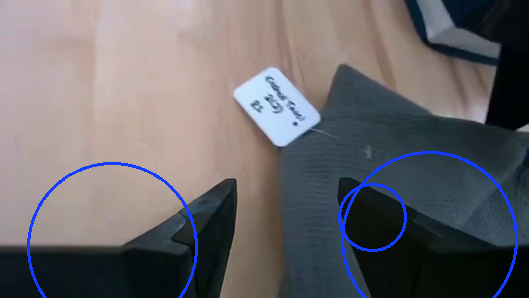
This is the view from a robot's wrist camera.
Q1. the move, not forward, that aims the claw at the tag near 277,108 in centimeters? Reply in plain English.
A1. 0.2 cm to the left and 2.0 cm up, roughly.

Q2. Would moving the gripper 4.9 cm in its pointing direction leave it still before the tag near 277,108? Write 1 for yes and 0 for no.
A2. 1

